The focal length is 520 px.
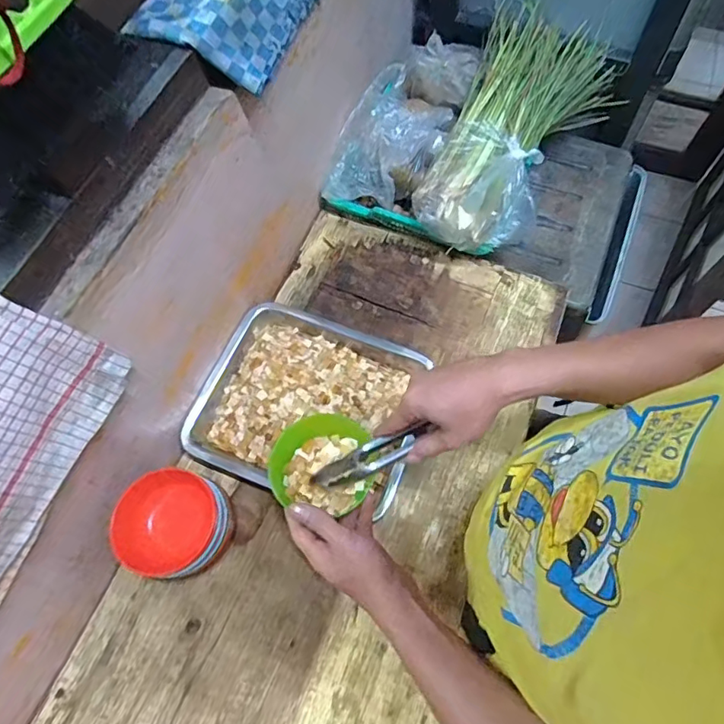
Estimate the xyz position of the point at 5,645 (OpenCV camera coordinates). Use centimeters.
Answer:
(-35.8, 28.4, 59.3)

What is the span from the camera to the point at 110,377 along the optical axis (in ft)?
1.788

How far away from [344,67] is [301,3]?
16.2cm

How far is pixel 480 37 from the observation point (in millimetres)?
938

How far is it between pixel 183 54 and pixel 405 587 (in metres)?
0.580

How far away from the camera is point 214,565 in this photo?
71.6cm

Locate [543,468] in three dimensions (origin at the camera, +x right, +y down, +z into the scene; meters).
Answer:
(0.145, 0.083, 0.411)

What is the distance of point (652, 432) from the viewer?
1.014ft

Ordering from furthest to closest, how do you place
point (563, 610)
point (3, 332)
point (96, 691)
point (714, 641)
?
point (96, 691) > point (3, 332) > point (563, 610) > point (714, 641)

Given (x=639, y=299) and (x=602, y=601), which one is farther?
(x=639, y=299)

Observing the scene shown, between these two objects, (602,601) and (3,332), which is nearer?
(602,601)

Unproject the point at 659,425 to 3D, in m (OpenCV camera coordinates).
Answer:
(0.182, 0.038, 0.308)

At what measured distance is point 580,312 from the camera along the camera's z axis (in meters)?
0.891

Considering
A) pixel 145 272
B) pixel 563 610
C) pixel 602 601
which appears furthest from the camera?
pixel 145 272

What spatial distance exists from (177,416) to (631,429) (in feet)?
1.916

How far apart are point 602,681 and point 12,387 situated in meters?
0.481

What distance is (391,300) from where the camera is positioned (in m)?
0.828

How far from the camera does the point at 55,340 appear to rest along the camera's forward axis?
488 mm

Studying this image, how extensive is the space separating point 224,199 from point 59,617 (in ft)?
1.712

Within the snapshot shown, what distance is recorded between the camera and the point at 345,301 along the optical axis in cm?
84.0

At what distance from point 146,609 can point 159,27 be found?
0.677 meters

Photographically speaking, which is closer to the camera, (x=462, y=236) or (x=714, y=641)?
(x=714, y=641)

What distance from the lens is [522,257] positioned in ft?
2.963
